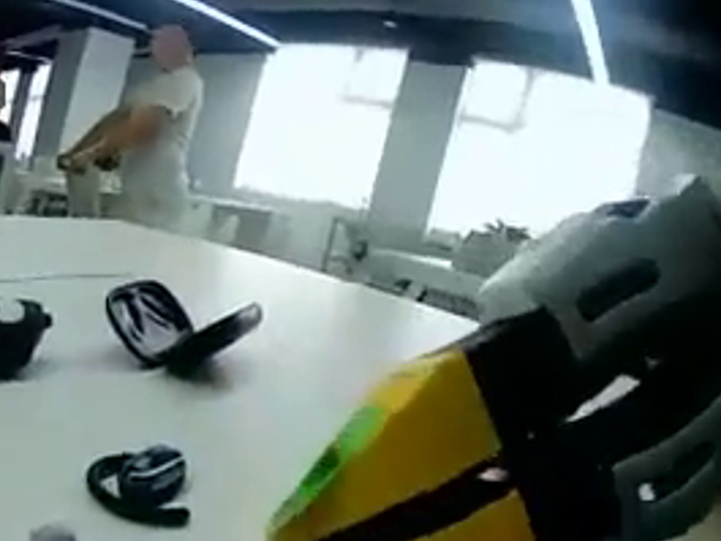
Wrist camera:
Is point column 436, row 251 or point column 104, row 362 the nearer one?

Point column 104, row 362, by the look of it.

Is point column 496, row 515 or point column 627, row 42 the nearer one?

Point column 496, row 515, by the look of it.

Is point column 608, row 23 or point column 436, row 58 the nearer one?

Point column 608, row 23, by the look of it.

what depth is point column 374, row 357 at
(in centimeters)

About 49 centimeters.

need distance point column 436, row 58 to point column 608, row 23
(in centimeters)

It comes to 175 centimeters.

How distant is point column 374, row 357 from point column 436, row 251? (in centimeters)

My estimate is 434 centimeters.

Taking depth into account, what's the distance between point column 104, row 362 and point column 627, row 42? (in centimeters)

approx 426 centimeters

